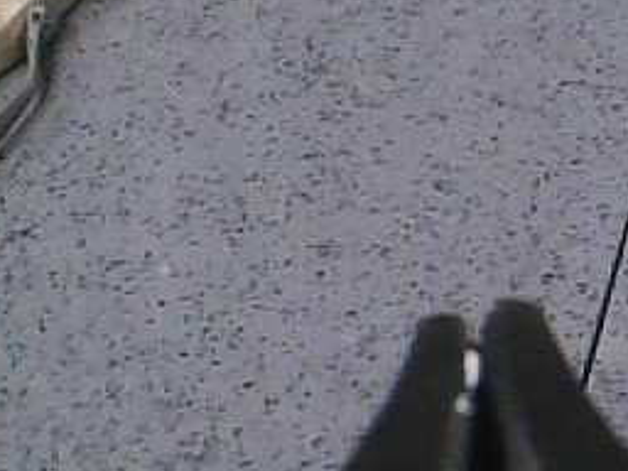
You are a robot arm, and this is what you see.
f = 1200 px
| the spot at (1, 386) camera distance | 33.3 centimeters |
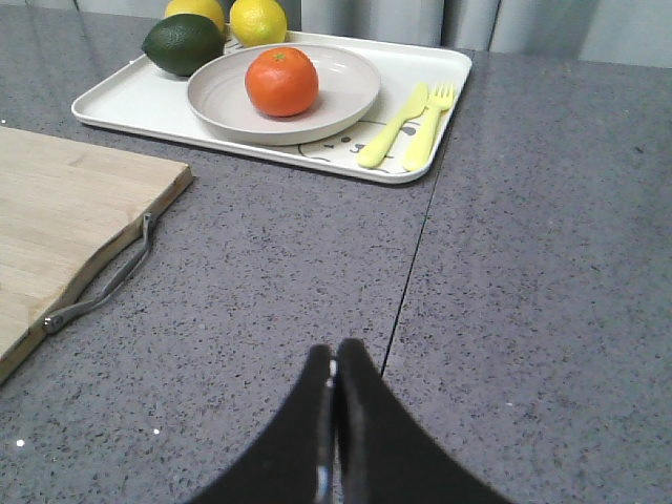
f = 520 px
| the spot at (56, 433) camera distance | 28.7 centimeters |
